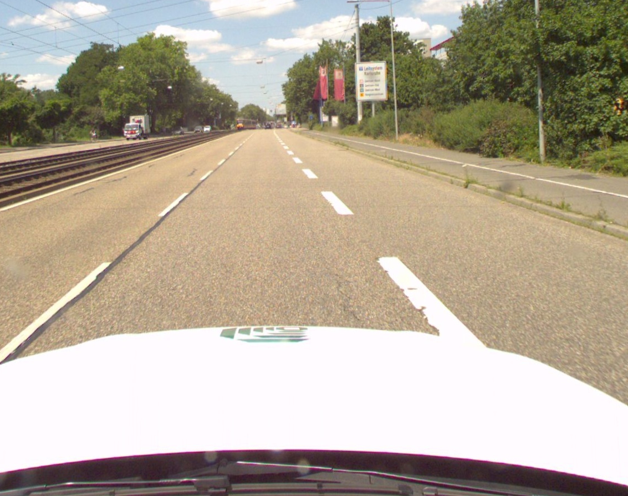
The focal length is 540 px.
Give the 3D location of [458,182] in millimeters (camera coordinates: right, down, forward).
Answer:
(3416, -1597, 13366)

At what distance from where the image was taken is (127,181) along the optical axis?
45.1ft

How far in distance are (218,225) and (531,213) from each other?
5007 mm

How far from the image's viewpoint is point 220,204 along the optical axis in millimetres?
9803

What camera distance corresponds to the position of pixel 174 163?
19.9 m

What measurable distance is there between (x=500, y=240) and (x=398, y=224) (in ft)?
4.98

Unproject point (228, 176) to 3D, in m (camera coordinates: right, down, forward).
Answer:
(-2.45, -1.96, 14.93)

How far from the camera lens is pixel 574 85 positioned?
547 inches

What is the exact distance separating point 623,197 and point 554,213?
4.50ft

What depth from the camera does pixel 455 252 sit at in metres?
6.43

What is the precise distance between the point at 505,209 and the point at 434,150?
13.2 metres

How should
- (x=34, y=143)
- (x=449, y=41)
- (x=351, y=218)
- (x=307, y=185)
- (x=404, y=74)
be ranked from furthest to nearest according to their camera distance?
(x=34, y=143), (x=404, y=74), (x=449, y=41), (x=307, y=185), (x=351, y=218)

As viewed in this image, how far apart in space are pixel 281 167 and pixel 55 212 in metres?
9.70

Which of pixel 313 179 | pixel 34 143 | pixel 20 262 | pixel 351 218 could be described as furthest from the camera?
pixel 34 143

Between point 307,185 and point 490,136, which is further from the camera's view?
point 490,136

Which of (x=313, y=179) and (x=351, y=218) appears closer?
(x=351, y=218)

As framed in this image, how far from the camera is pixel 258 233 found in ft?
24.1

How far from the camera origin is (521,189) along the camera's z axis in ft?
34.7

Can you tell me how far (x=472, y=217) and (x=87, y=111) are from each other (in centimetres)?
7166

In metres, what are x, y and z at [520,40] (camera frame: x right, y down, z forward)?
(5.75, -5.72, 14.87)

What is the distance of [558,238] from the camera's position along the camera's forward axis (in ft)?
24.0

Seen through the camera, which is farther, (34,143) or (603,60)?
(34,143)

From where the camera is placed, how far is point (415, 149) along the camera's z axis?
2372 centimetres
